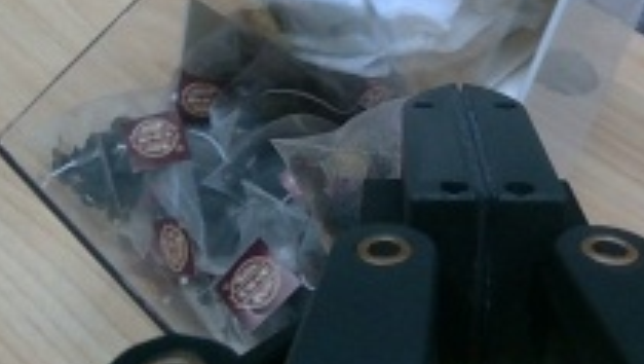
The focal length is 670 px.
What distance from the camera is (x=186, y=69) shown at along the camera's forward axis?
24.5 centimetres

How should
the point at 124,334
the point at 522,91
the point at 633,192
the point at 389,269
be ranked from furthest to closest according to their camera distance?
the point at 633,192 > the point at 124,334 > the point at 522,91 > the point at 389,269

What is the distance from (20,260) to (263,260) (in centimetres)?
13.7

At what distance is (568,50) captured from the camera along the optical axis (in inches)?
7.25

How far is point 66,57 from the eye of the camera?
0.381 m

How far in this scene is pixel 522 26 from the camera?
6.62 inches

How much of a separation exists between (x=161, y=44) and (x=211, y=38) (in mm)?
18

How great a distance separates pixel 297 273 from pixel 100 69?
0.344 feet

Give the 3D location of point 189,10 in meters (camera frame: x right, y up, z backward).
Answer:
(-0.050, 0.065, -0.255)

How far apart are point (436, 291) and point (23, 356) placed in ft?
0.770

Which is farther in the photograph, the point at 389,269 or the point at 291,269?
the point at 291,269

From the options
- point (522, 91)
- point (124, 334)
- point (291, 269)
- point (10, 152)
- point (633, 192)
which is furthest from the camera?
point (633, 192)

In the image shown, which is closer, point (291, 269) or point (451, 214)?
point (451, 214)

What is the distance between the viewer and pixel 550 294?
0.074m

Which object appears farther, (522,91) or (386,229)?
(522,91)

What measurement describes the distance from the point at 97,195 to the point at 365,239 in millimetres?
172

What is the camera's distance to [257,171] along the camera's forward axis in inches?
8.66

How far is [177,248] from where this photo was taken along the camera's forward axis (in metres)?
0.231

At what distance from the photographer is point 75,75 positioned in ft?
0.773

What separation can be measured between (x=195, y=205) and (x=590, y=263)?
0.575 ft

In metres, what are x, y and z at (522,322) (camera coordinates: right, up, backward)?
(0.025, -0.017, -0.082)

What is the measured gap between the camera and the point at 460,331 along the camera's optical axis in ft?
0.272

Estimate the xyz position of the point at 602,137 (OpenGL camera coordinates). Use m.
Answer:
(0.156, 0.024, -0.359)
